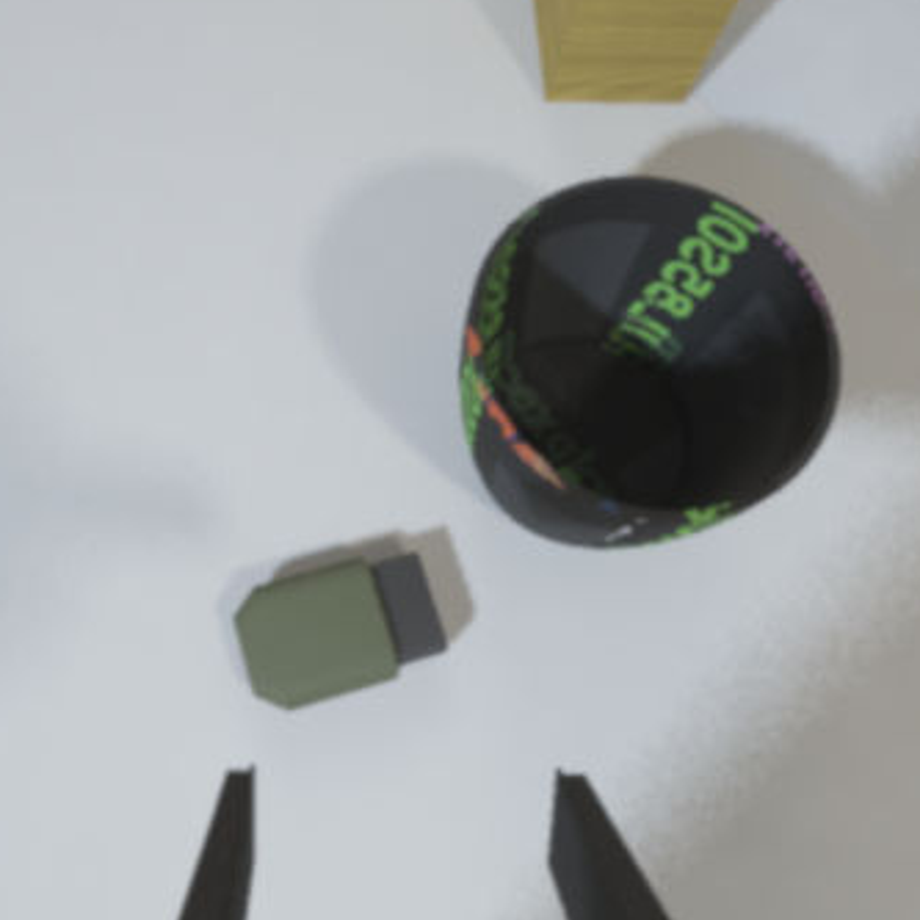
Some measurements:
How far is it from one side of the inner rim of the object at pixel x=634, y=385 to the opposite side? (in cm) approximately 6.5 centimeters
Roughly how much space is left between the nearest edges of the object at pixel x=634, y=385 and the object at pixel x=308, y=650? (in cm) approximately 2.0 centimeters
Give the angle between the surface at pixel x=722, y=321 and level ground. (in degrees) approximately 80 degrees
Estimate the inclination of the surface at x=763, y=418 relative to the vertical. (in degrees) approximately 9 degrees
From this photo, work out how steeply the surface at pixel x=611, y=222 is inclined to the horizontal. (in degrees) approximately 85 degrees
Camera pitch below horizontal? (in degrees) approximately 68 degrees
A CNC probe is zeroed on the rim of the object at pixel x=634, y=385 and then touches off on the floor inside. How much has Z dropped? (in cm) approximately 4.9 centimeters
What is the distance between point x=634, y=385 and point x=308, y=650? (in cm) approximately 9.7 centimeters
